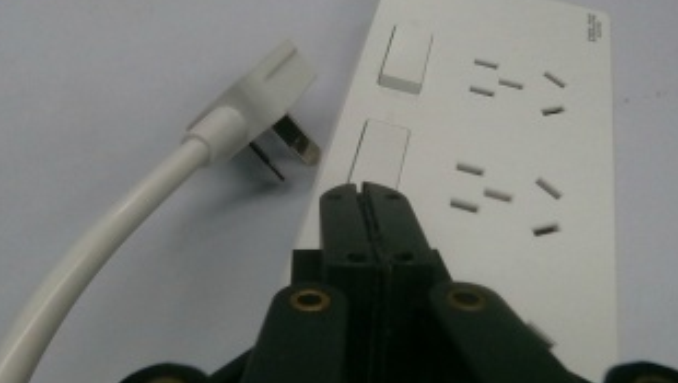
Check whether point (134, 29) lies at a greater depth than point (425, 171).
yep
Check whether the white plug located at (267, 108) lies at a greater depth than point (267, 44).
nope
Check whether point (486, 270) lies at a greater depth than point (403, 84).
nope
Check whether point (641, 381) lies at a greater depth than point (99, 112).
nope
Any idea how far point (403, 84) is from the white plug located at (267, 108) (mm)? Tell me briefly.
My estimate is 47 millimeters.
